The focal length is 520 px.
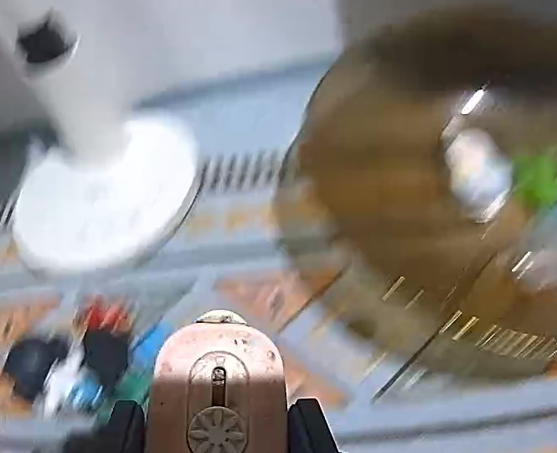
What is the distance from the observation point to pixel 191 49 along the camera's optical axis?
16.39 inches

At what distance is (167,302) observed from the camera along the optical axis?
0.339 metres

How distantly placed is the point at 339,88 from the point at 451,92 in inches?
4.04

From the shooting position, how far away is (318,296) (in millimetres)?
325

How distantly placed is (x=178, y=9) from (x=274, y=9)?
0.076m

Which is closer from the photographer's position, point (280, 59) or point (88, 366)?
point (88, 366)

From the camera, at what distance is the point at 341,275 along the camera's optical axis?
0.332 metres

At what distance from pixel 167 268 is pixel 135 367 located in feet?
0.281

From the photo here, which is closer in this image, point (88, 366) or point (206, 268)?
point (88, 366)

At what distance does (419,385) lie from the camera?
11.02 inches

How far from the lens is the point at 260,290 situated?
33.4cm

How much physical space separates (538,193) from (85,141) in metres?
0.340

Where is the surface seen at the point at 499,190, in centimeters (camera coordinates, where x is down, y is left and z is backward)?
(-2.7, -15.4, -33.6)

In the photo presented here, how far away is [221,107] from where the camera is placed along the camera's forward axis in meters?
0.448

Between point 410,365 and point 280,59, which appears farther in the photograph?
point 280,59

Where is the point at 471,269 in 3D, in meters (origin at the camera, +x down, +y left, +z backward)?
(0.025, -0.126, -0.317)

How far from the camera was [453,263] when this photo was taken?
322 millimetres
